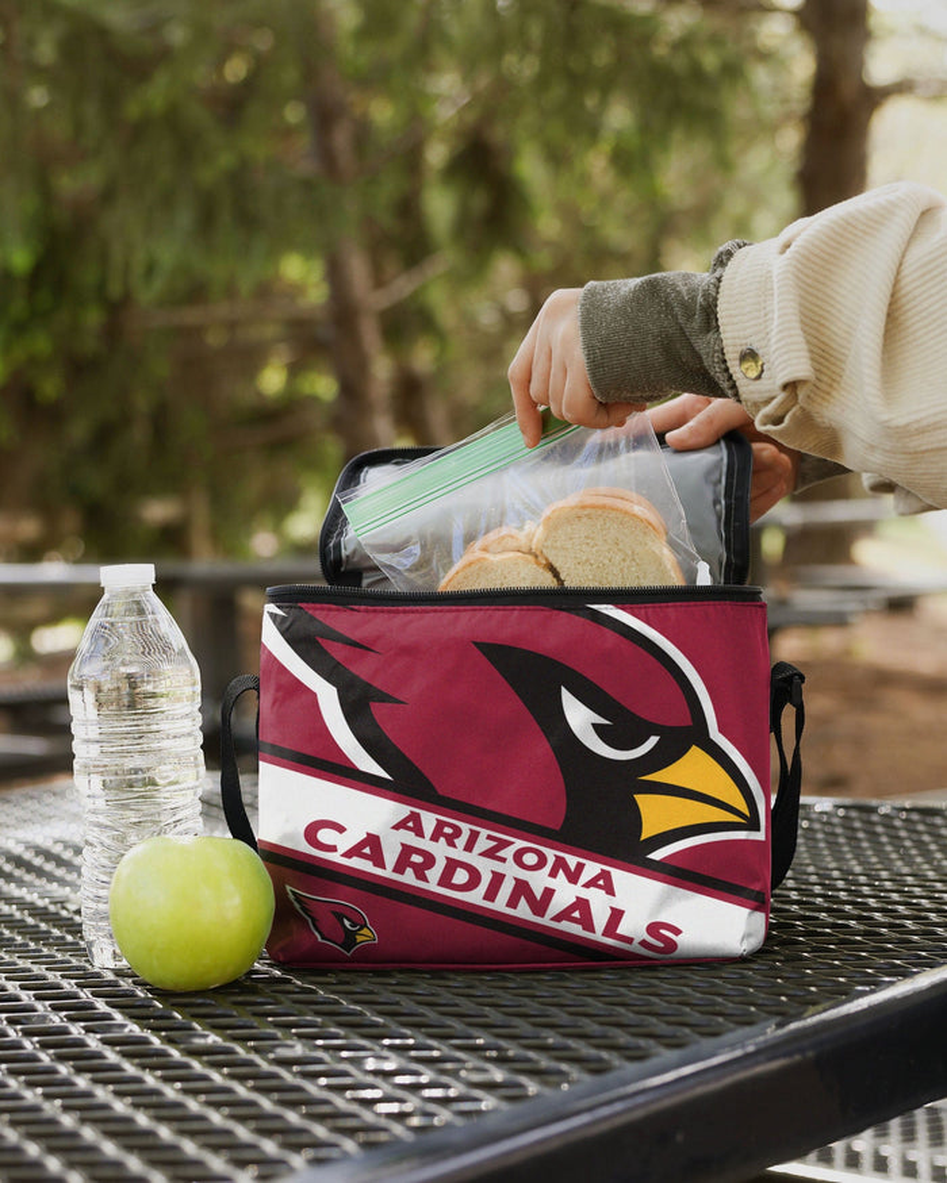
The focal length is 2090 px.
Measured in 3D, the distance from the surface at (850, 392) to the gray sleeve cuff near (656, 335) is 4.2 inches.
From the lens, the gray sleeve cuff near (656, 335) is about 40.8 inches away.
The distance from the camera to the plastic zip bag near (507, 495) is 41.7 inches.
